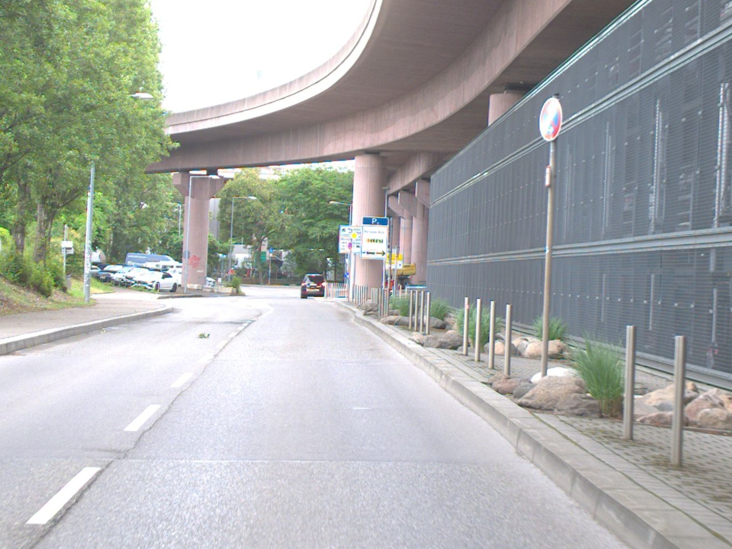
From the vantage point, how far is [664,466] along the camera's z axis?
13388 millimetres

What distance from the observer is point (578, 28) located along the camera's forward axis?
5273 cm

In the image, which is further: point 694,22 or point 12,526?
point 694,22

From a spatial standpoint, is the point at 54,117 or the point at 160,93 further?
the point at 160,93

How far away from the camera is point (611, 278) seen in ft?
116

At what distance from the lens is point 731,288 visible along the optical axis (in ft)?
81.5

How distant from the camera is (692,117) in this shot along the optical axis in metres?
28.1

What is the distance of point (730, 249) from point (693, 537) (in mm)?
15585

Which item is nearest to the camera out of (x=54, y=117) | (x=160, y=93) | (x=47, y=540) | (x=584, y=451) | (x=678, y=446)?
(x=47, y=540)

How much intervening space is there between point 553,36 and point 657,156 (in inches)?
955

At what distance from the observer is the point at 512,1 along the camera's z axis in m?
65.1

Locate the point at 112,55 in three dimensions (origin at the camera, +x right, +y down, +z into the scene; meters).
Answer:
(-7.85, -6.76, 59.37)

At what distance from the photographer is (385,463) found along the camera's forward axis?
1466cm

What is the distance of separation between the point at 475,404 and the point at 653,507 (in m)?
9.52

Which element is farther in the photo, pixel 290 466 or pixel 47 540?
pixel 290 466

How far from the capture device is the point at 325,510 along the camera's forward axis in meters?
11.9

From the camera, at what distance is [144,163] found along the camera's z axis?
77.5 meters

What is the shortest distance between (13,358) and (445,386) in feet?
25.8

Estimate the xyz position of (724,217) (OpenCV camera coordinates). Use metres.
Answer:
(4.74, -0.75, 25.50)

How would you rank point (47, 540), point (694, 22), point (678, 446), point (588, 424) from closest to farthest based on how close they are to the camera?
point (47, 540) → point (678, 446) → point (588, 424) → point (694, 22)

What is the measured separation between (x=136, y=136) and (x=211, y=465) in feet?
187

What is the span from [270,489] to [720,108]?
14690 millimetres

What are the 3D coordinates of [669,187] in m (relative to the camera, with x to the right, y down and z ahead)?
(4.65, -1.32, 29.64)
